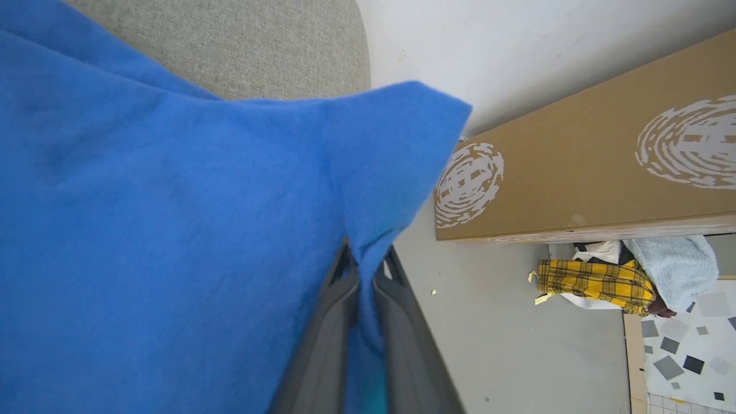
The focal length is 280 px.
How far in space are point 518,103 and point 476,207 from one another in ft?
0.772

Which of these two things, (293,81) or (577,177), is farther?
(577,177)

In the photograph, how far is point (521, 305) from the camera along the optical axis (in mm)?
938

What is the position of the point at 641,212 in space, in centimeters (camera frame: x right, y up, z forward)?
(39.8, 2.4, 39.9)

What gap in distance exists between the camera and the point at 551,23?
0.411 m

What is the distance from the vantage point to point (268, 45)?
0.628ft

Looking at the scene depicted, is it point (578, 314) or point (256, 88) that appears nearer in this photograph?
point (256, 88)

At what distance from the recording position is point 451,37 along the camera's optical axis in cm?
43.9

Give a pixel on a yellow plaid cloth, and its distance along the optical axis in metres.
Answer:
(595, 284), 0.954 metres

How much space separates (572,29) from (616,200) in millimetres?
272

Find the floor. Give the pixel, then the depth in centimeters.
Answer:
[518, 345], 89.1 centimeters

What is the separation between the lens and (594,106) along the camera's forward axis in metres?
0.455

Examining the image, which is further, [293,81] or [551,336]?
[551,336]

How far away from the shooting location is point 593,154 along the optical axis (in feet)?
1.492

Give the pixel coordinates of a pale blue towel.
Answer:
(673, 267)

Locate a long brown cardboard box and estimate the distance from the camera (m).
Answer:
[575,172], 0.477 m

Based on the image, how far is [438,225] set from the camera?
2.480 feet

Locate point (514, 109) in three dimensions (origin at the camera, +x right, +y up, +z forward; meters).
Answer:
(0.319, 0.261, 0.612)

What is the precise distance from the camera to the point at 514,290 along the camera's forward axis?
3.034ft

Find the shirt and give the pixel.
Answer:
(172, 230)

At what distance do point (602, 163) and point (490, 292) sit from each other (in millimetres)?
506

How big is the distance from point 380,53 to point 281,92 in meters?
0.347
